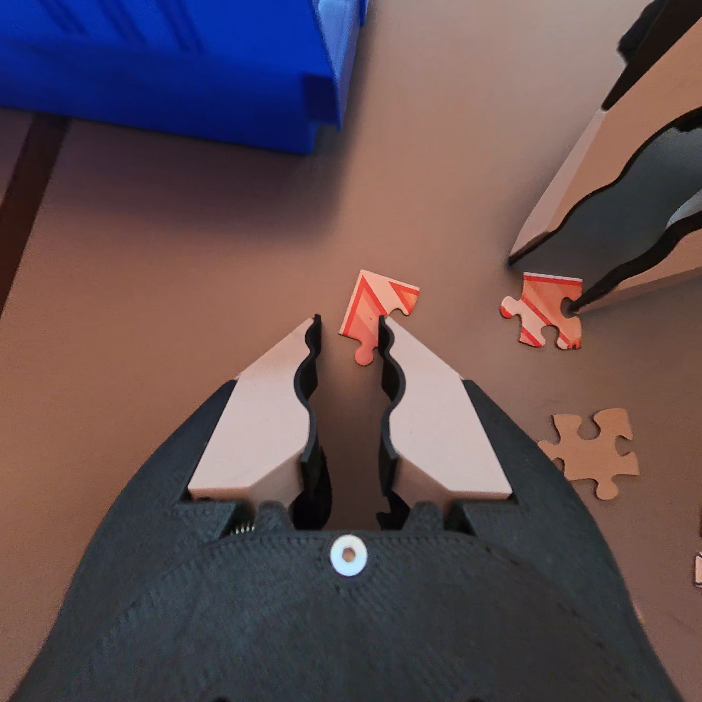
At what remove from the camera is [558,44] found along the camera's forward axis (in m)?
0.181

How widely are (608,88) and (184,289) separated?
0.276m

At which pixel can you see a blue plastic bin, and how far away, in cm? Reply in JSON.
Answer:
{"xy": [171, 68], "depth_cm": 12.4}

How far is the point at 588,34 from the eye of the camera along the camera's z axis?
182 millimetres

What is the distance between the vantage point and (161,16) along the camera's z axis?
0.104 metres

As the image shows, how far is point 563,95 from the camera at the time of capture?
0.579 feet

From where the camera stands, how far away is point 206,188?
0.536ft

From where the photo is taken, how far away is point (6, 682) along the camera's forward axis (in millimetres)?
130

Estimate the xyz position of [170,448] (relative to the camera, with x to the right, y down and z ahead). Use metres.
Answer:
(-0.044, 0.024, 0.072)

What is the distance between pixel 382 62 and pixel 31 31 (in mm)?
164

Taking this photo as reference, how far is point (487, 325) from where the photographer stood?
158 millimetres

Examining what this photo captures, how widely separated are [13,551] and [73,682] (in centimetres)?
16.5

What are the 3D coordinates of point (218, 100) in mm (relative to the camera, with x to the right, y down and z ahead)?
(-61, -116, 137)

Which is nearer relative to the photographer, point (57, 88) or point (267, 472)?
point (267, 472)

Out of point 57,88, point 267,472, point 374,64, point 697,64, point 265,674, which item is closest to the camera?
point 265,674

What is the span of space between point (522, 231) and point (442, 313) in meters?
0.056

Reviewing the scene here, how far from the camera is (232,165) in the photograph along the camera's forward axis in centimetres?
16.6

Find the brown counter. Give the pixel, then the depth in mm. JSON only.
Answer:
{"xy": [190, 285], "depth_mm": 156}

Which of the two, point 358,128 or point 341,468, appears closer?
point 341,468
